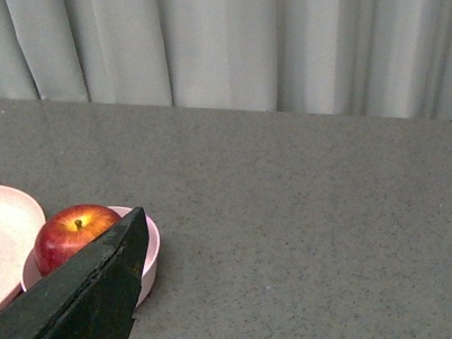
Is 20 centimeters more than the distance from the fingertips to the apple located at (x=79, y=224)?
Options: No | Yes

No

